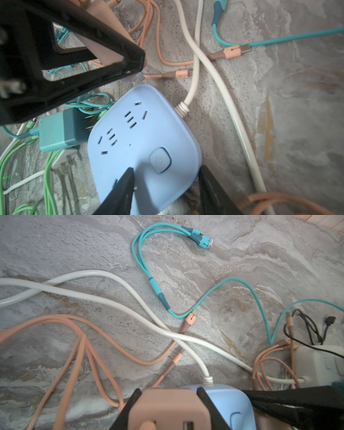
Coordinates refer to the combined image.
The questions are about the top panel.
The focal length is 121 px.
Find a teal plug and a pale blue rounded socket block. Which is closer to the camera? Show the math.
Teal plug: pixel (59, 130), depth ≈ 14.0 cm
Pale blue rounded socket block: pixel (145, 141), depth ≈ 10.2 cm
Comparison: 10.2 < 14.0
Answer: pale blue rounded socket block
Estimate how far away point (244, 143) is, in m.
0.099
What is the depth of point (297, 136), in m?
0.089
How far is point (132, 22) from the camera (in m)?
0.198
